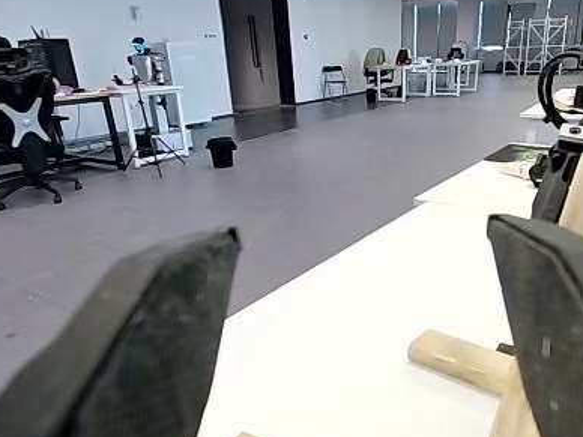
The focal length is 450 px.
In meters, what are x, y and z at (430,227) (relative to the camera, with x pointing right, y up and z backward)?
(0.234, -0.015, -0.742)

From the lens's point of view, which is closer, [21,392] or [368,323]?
[21,392]

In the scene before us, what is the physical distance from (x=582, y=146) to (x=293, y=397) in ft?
1.002

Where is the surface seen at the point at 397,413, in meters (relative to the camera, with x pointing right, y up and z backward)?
(0.090, -0.165, -0.376)

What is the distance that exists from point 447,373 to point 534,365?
14.28 inches

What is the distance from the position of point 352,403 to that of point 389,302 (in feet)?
0.562

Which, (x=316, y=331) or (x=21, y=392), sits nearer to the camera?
(x=21, y=392)

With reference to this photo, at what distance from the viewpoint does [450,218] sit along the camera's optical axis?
2.543 ft

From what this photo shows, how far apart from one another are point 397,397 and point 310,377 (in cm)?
8.3

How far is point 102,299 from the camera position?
6.8 centimetres

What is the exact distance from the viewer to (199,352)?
0.081 metres

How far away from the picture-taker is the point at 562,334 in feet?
0.212

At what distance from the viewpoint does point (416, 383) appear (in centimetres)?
40.6

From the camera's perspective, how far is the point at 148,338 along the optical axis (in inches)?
2.57

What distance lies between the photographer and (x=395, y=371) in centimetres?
42.3

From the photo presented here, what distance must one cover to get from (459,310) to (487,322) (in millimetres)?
34

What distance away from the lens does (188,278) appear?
0.077m

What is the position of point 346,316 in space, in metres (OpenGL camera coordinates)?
(0.064, -0.113, -0.520)

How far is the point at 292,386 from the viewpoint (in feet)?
1.373

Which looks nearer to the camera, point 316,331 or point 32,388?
point 32,388

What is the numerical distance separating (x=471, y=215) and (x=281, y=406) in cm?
53.9
